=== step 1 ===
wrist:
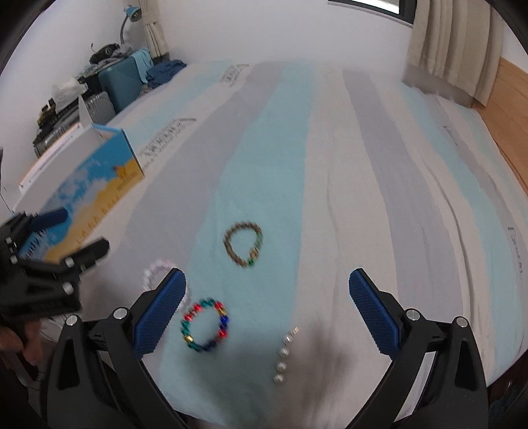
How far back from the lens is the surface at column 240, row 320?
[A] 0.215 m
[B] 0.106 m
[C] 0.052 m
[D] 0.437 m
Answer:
[A]
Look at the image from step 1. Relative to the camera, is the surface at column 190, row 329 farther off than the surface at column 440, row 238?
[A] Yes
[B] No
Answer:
[B]
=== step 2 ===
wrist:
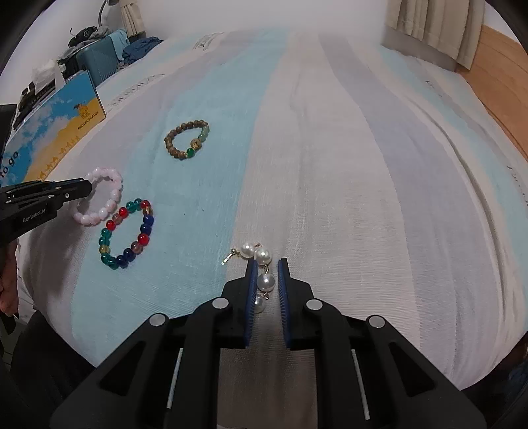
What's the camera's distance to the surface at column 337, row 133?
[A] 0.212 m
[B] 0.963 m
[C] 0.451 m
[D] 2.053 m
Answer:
[A]
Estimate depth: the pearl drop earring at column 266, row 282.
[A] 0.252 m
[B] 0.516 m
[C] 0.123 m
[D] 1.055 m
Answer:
[C]
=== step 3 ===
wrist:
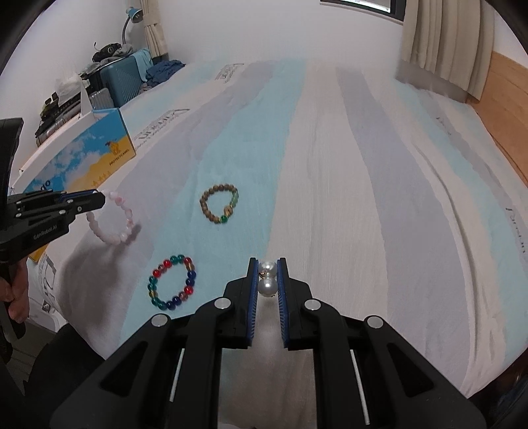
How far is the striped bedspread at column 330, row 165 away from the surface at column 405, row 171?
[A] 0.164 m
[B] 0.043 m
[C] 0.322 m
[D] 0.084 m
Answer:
[A]
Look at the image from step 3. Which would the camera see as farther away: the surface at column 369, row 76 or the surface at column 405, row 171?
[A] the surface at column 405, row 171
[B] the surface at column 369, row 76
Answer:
[B]
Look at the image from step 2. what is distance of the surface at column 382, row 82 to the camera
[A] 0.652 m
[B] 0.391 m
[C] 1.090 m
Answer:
[B]
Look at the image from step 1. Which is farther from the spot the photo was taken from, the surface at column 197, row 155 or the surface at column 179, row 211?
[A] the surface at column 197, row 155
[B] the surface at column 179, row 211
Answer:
[A]
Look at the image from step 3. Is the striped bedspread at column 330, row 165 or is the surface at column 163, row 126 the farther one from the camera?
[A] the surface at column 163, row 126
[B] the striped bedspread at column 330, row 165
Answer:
[A]
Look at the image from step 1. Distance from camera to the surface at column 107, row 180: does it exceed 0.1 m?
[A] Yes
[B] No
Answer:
[A]
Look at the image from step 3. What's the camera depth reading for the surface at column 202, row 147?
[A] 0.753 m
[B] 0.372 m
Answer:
[B]
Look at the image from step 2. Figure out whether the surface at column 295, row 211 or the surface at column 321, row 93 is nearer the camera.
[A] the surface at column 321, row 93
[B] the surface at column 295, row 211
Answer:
[B]
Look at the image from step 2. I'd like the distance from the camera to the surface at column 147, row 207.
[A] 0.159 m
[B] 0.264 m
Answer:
[A]
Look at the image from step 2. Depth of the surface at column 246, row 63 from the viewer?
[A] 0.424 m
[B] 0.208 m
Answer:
[A]
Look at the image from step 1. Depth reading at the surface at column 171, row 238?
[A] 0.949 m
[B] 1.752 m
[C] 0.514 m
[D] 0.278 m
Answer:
[D]
